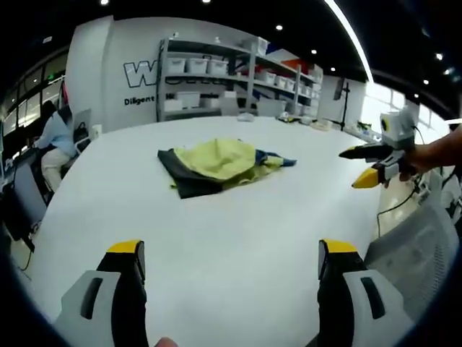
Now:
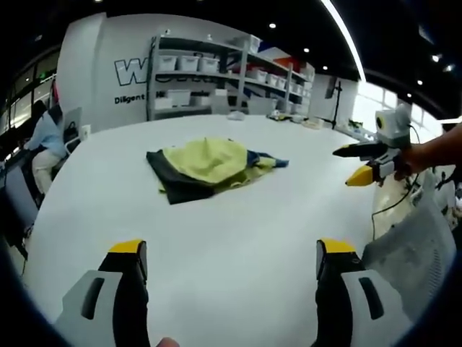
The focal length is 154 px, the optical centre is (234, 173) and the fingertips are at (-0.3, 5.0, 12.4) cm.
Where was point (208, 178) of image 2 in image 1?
[218, 174]
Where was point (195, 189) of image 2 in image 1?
[206, 184]
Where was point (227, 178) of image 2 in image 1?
[235, 175]
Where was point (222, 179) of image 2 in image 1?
[231, 176]
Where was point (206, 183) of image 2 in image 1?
[216, 180]
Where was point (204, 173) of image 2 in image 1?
[214, 170]
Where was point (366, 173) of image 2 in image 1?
[371, 175]
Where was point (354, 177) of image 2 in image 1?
[360, 179]
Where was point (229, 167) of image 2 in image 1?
[238, 165]
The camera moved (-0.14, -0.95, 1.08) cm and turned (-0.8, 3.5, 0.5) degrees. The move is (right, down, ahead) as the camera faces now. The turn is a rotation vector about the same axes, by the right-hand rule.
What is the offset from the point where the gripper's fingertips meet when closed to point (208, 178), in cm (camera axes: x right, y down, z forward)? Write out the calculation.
Match in image 1: (218, 174)
Lens distortion: small
Corrected for the turn = (218, 174) rotated by (0.8, -3.5, -0.5) degrees = (208, 172)
Parallax in y = 172 - 178 = -6 px, too small to triangulate
Estimated depth ≈ 34.1 cm
Right of the camera = (x - centre x) * depth / focal length = (208 - 234) * 34.1 / 154 = -5.8 cm
Down from the camera = (y - centre y) * depth / focal length = (178 - 173) * 34.1 / 154 = 1.1 cm
Offset = (right, down, depth) - fingertips = (-5.8, 1.1, 34.1) - (-0.3, 5.0, 12.4) = (-5.5, -3.9, 21.7) cm
If I closed now, would that point be between the fingertips? no
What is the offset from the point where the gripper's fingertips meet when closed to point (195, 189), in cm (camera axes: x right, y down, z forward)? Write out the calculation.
Match in image 1: (206, 184)
Lens distortion: small
Corrected for the turn = (206, 184) rotated by (0.8, -3.5, -0.5) degrees = (196, 182)
Parallax in y = 182 - 189 = -7 px, too small to triangulate
Estimated depth ≈ 28.9 cm
Right of the camera = (x - centre x) * depth / focal length = (195 - 234) * 28.9 / 154 = -7.3 cm
Down from the camera = (y - centre y) * depth / focal length = (189 - 173) * 28.9 / 154 = 3.0 cm
Offset = (right, down, depth) - fingertips = (-7.3, 3.0, 28.9) - (-0.3, 5.0, 12.4) = (-7.0, -2.0, 16.5) cm
If I closed now, would that point be between the fingertips? no
